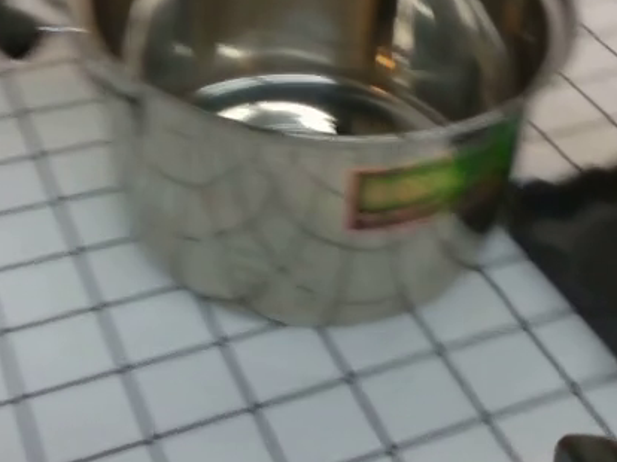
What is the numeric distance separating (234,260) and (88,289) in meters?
0.089

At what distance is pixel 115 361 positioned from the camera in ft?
1.395

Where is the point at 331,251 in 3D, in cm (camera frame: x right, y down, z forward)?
(1.0, 0.9, 39.9)

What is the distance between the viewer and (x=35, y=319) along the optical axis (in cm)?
44.0

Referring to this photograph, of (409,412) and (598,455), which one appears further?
(409,412)

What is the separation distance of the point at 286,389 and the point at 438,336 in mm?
83

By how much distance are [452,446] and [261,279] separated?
0.115 m

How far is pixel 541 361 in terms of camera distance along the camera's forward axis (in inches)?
17.35

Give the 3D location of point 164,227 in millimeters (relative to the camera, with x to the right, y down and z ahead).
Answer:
(-70, -2, 435)

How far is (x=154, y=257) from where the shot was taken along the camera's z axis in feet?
1.527

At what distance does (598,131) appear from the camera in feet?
1.868

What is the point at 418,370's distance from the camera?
17.00 inches

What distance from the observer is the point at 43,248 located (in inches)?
18.67

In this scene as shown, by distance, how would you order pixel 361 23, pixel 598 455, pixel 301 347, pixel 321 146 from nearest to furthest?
pixel 598 455 < pixel 321 146 < pixel 301 347 < pixel 361 23

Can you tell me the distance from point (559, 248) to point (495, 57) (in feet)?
0.362

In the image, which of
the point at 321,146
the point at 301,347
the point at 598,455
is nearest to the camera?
the point at 598,455

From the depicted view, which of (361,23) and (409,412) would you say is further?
(361,23)

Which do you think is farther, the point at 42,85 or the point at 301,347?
the point at 42,85

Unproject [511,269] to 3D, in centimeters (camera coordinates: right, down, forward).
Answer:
(10.8, 2.0, 48.3)

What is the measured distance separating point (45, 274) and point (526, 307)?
0.248 meters

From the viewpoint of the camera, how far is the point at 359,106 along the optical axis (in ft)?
1.862

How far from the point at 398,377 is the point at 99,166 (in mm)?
218

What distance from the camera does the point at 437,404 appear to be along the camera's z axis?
419mm
